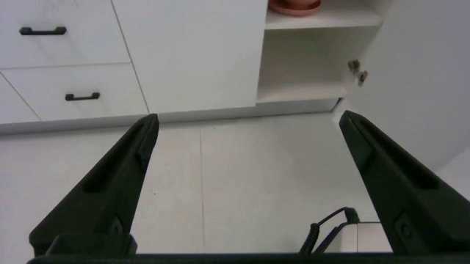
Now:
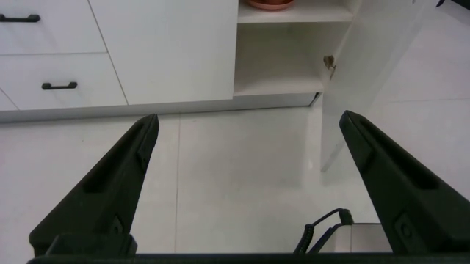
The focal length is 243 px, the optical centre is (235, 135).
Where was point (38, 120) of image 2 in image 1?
[59, 130]
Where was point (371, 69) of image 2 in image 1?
[403, 75]
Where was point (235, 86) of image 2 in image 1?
[258, 94]
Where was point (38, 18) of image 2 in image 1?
[64, 31]
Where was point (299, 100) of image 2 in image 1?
[320, 105]
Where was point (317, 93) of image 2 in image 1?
[340, 98]
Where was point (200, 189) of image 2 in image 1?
[225, 200]
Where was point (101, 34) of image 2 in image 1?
[126, 45]
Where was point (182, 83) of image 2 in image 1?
[205, 91]
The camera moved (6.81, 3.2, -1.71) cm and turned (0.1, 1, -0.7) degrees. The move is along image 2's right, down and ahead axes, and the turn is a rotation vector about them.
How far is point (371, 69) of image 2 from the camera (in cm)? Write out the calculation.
Match in image 1: (403, 75)
Lens distortion: small
Corrected for the turn = (403, 75) rotated by (-0.1, -1, 0.7) degrees = (397, 78)
Disparity in x = 397 − 371 = 26 px
Pixels from centre = 397 − 235 = 162 px
Depth = (focal length × move right − pixels from centre × move ahead) / disparity = (243 × 6.81 − 162 × (-1.71)) / 26 = (1654.83 − (-277.02)) / 26 = 1931.85 / 26 = 74.3 cm
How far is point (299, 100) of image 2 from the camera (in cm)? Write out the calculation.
Match in image 1: (320, 105)
Lens distortion: small
Corrected for the turn = (320, 105) rotated by (-0.1, -1, 0.7) degrees = (316, 107)
Disparity in x = 316 − 299 = 17 px
Pixels from centre = 316 − 235 = 81 px
Depth = (focal length × move right − pixels from centre × move ahead) / disparity = (243 × 6.81 − 81 × (-1.71)) / 17 = (1654.83 − (-138.51)) / 17 = 1793.34 / 17 = 105.5 cm
